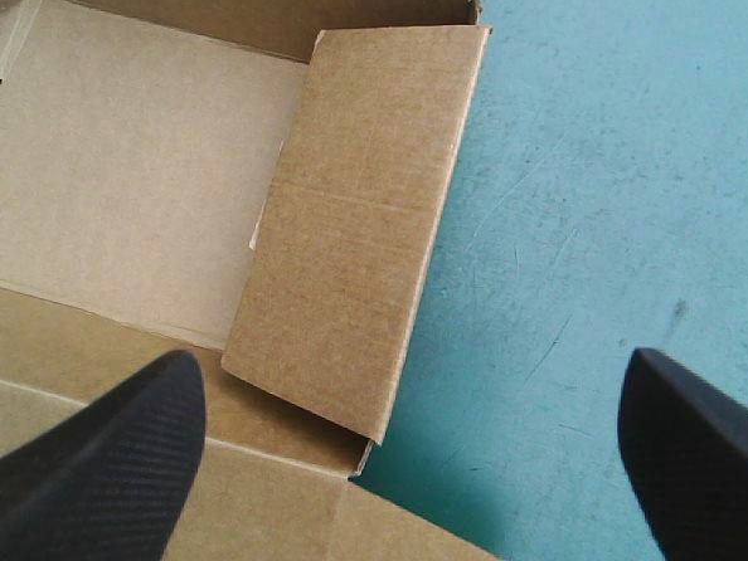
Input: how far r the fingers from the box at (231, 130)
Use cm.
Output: 28.4 cm
